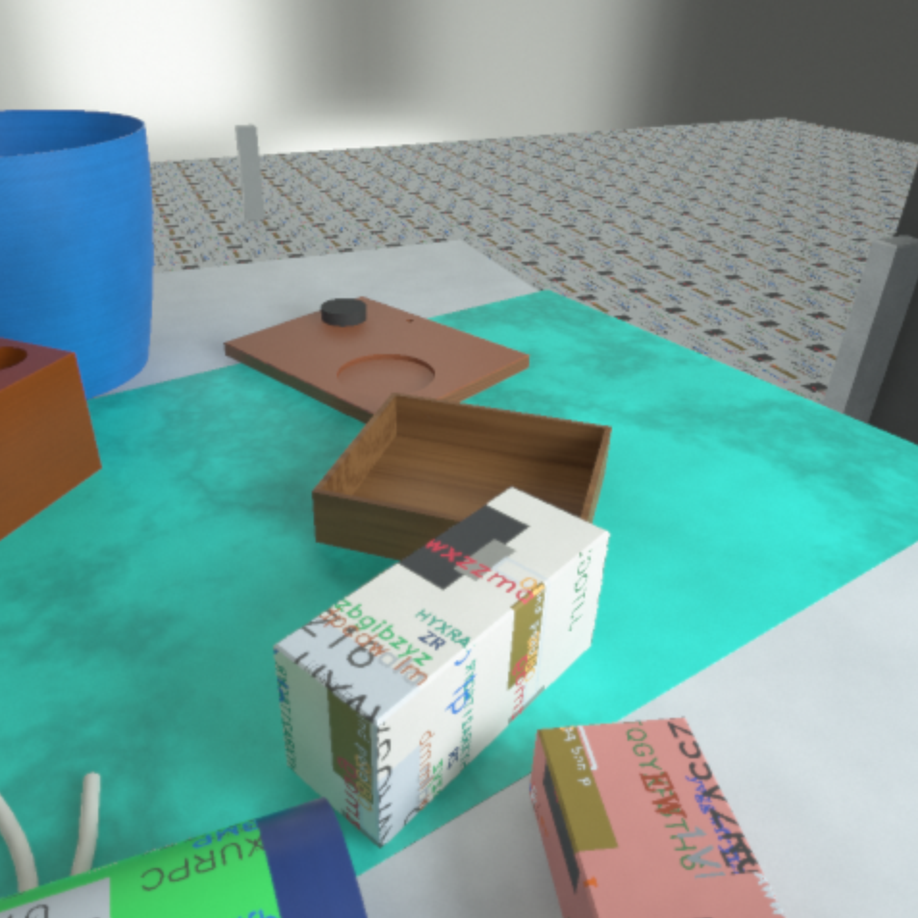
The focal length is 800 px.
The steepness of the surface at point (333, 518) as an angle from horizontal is 90°.
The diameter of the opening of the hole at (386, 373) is 2 in.
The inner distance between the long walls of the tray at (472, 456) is 3 in.
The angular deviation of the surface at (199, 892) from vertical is 88°.
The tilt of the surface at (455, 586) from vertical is 90°.
